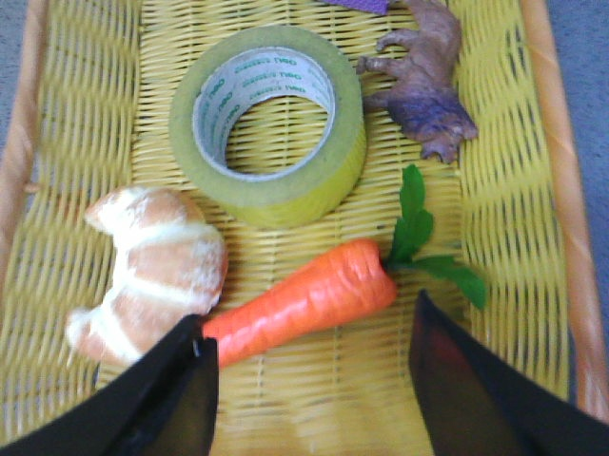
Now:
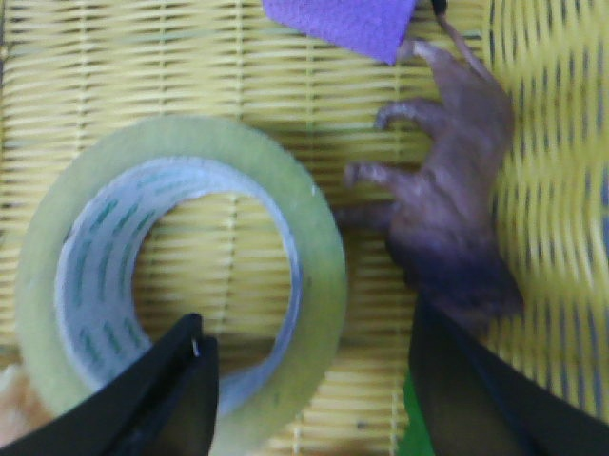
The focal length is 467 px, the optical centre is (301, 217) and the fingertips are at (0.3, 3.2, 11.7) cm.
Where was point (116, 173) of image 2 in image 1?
[225, 59]
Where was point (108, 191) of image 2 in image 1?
[221, 69]
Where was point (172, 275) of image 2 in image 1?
[249, 150]
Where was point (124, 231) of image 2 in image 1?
[223, 111]
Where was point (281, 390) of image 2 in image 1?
[326, 154]
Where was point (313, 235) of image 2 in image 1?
[341, 75]
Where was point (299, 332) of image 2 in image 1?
[335, 125]
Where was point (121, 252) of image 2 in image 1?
[221, 126]
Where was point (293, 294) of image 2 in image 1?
[330, 107]
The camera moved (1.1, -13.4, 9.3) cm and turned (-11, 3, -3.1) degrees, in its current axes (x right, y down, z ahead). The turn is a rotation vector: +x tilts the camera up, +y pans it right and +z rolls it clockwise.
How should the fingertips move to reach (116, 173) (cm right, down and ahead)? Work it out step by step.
In image 1: (225, 59)
Lens distortion: small
With the camera's turn undone = (225, 59) rotated by (11, -3, 3.1) degrees = (204, -57)
Parallax in y = -57 - 173 = -230 px
Pixels from centre = -57 - 217 = -274 px
Depth = (focal length * move down - pixels from centre * move ahead) / parallax = (467 * (-13.4) - (-274) * 9.3) / (-230) = (-6257.8 - (-2548.2)) / (-230) = -3709.6 / (-230) = 16.1 cm
Right of the camera = (x - centre x) * depth / focal length = (116 - 301) * 16.1 / 467 = -6.4 cm
Down from the camera = (y - centre y) * depth / focal length = (173 - 217) * 16.1 / 467 = -1.5 cm
From the fingertips = (right, down, depth) - fingertips = (-6.4, -1.5, 16.1) - (0.3, 3.2, 11.7) = (-6.7, -4.7, 4.4) cm
Is that point where the fingertips would close? no
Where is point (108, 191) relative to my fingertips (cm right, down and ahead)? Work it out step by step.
In image 1: (221, 69)
Lens distortion: small
With the camera's turn undone = (221, 69) rotated by (11, -3, 3.1) degrees = (199, -45)
Parallax in y = -45 - 191 = -236 px
Pixels from centre = -45 - 217 = -262 px
Depth = (focal length * move down - pixels from centre * move ahead) / parallax = (467 * (-13.4) - (-262) * 9.3) / (-236) = (-6257.8 - (-2436.6)) / (-236) = -3821.2 / (-236) = 16.2 cm
Right of the camera = (x - centre x) * depth / focal length = (108 - 301) * 16.2 / 467 = -6.7 cm
Down from the camera = (y - centre y) * depth / focal length = (191 - 217) * 16.2 / 467 = -0.9 cm
From the fingertips = (right, down, depth) - fingertips = (-6.7, -0.9, 16.2) - (0.3, 3.2, 11.7) = (-7.0, -4.1, 4.5) cm
Is that point where the fingertips would close? no
